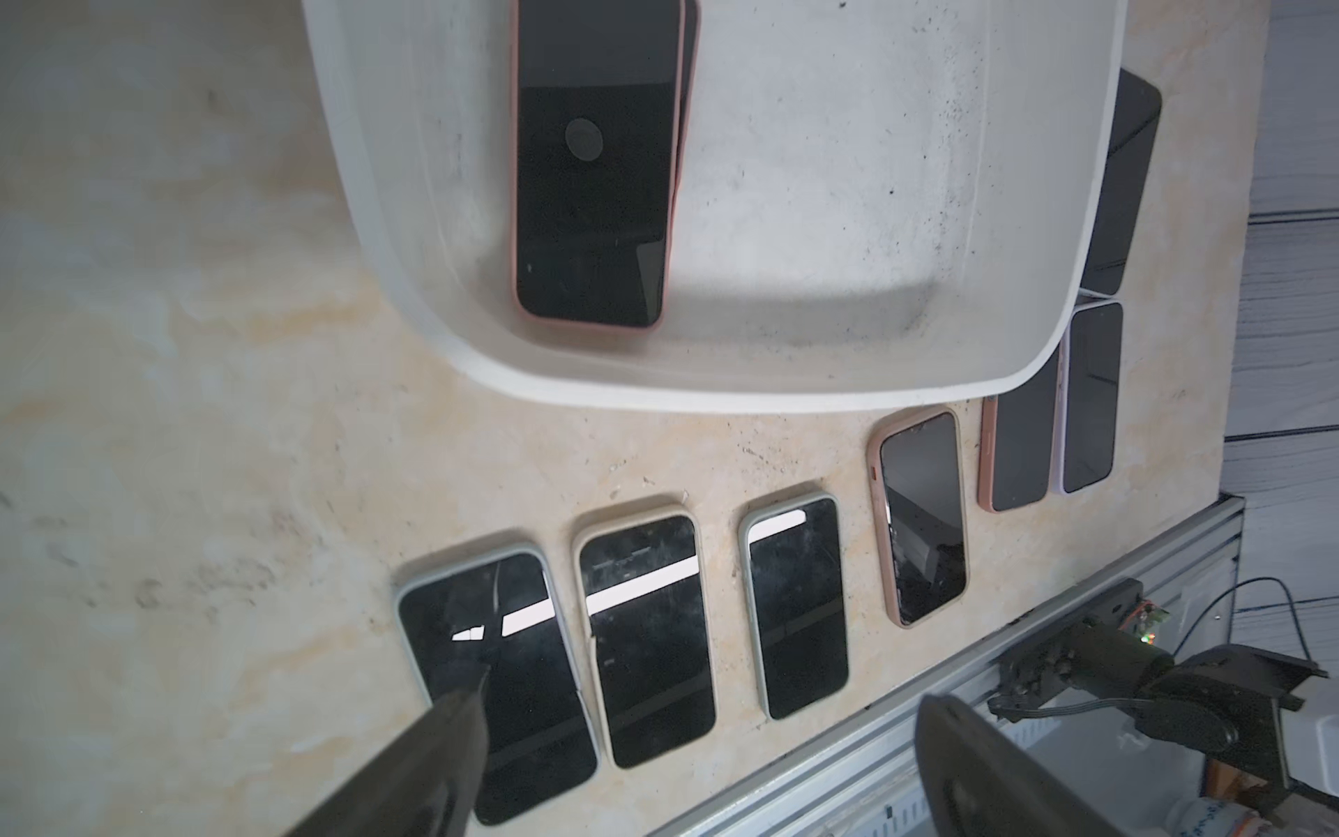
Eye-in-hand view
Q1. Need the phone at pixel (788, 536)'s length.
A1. 14.5 centimeters

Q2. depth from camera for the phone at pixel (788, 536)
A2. 30.3 centimeters

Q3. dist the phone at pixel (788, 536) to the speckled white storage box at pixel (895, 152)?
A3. 23.3 centimeters

